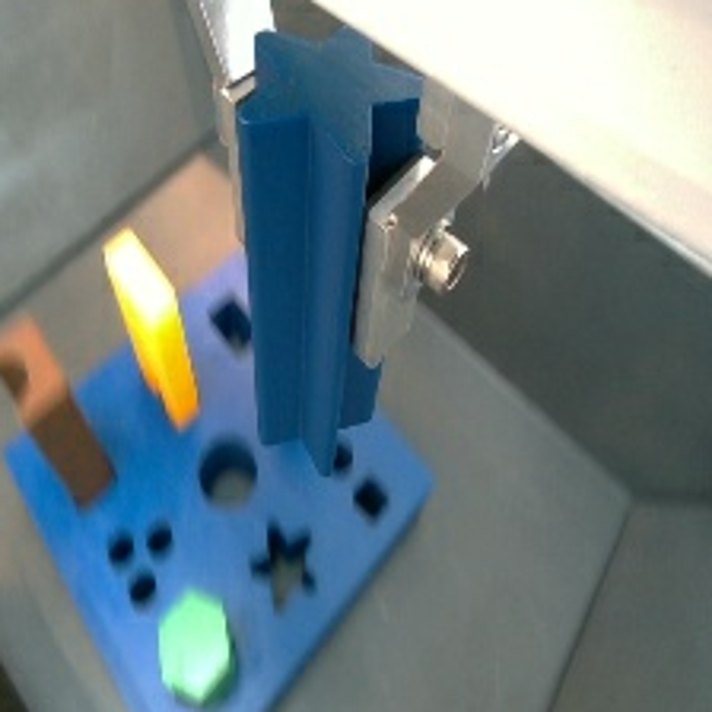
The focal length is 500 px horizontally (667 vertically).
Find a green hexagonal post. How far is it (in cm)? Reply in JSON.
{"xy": [195, 653], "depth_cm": 26.7}
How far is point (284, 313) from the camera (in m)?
0.139
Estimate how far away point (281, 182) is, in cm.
11.3
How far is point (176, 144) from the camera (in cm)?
56.4
